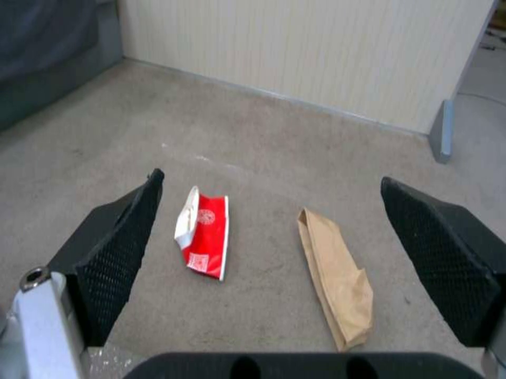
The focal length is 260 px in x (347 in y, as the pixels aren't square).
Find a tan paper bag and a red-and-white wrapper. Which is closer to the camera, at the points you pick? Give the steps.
Tan paper bag: pixel (338, 279), depth ≈ 43.9 cm
Red-and-white wrapper: pixel (203, 237), depth ≈ 50.1 cm
Comparison: 43.9 < 50.1
Closer: tan paper bag
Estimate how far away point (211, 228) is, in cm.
51.6
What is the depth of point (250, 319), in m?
0.426
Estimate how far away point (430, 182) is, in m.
0.751
